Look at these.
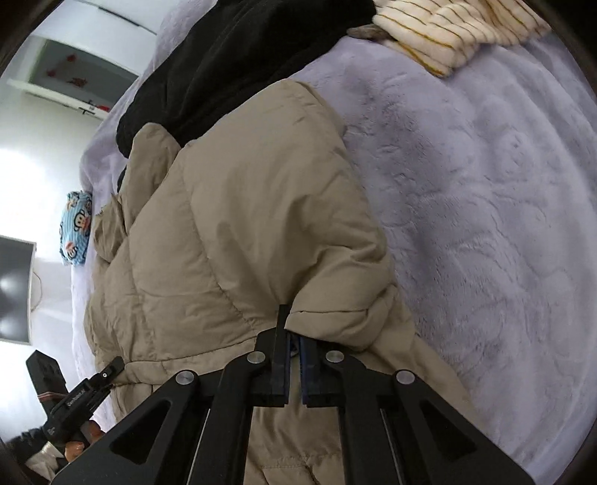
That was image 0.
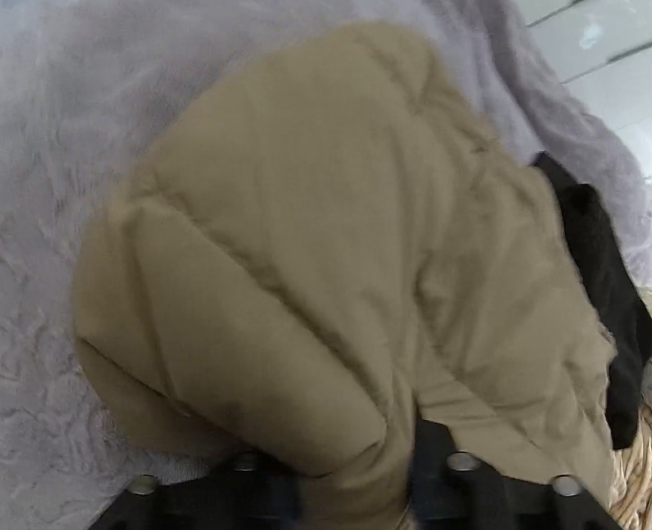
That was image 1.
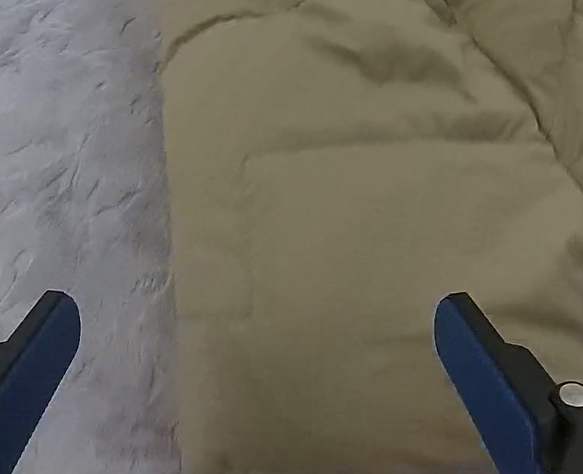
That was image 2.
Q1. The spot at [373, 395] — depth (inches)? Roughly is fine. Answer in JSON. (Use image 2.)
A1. {"answer_in": 6}

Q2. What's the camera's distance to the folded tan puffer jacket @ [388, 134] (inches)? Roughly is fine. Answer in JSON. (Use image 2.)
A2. {"answer_in": 7}

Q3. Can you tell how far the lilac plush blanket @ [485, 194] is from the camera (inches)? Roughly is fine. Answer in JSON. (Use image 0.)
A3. {"answer_in": 3}

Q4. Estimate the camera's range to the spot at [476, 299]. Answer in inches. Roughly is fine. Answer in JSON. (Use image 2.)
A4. {"answer_in": 6}

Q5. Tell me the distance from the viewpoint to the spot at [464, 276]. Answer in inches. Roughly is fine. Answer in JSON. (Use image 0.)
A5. {"answer_in": 4}

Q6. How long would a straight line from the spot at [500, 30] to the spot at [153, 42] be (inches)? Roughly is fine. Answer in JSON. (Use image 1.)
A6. {"answer_in": 25}

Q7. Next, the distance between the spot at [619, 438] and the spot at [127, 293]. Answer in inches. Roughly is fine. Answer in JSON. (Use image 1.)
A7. {"answer_in": 26}

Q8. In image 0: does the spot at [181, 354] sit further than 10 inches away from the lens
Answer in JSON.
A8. {"answer": false}

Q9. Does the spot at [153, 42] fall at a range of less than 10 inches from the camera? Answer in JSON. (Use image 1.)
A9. {"answer": true}

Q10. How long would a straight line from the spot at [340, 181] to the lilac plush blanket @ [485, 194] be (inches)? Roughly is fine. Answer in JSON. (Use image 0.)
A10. {"answer_in": 3}

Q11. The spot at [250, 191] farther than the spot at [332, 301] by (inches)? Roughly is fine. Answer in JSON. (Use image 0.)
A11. {"answer_in": 1}

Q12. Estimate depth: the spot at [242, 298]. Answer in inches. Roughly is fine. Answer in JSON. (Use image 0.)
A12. {"answer_in": 5}

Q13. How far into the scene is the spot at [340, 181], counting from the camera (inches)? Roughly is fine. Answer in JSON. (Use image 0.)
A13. {"answer_in": 4}

